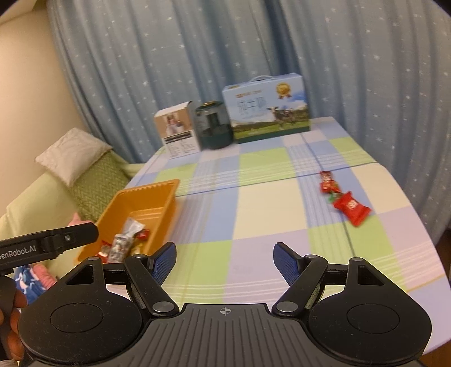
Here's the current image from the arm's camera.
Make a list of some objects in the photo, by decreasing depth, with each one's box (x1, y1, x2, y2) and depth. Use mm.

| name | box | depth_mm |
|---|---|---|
| beige pillow | [35, 128, 112, 187] | 1071 |
| white brown box | [154, 101, 200, 158] | 734 |
| blue green cardboard box | [222, 73, 310, 143] | 667 |
| orange plastic bin | [78, 179, 180, 261] | 565 |
| red snack packet | [134, 229, 150, 241] | 461 |
| red snack packet | [319, 171, 341, 193] | 425 |
| red snack packet | [97, 240, 112, 263] | 419 |
| green snack packet | [328, 193, 342, 204] | 401 |
| red snack packet | [333, 191, 371, 227] | 341 |

